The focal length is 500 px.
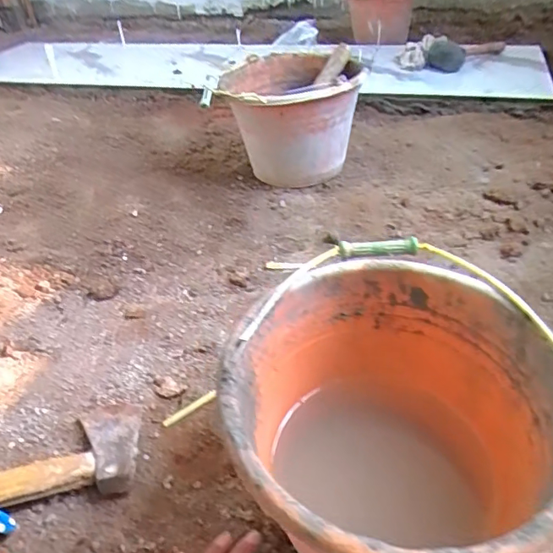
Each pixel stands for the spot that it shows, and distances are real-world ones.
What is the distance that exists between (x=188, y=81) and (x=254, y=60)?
1.631 ft

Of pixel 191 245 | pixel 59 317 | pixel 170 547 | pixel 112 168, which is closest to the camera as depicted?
pixel 170 547

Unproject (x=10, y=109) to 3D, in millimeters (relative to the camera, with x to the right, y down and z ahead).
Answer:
(-768, -482, 1430)

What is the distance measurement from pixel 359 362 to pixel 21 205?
0.80 meters

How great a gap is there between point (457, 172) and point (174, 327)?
663 millimetres

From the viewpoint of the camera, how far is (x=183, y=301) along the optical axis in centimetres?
74.7

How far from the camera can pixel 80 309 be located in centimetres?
74.1

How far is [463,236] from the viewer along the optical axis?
855 millimetres

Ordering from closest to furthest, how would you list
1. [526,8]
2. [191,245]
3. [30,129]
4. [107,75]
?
[191,245]
[30,129]
[107,75]
[526,8]

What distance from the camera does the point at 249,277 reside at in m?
0.78

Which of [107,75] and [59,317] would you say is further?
[107,75]

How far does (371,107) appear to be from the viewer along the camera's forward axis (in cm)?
132.1

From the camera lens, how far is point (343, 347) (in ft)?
1.77

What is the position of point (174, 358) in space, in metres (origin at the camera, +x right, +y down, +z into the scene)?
(-0.135, 0.108, 0.656)

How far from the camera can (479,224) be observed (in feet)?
2.83

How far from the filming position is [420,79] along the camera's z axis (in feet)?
4.63

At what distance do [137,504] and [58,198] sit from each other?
71.3cm

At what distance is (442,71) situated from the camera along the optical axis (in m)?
1.40

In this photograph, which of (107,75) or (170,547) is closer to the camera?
(170,547)

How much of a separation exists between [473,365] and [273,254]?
0.42m

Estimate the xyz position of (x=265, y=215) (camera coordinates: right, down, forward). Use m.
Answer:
(-0.022, -0.116, 0.933)

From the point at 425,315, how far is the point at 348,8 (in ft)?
5.07

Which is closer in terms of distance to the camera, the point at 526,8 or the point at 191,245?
the point at 191,245
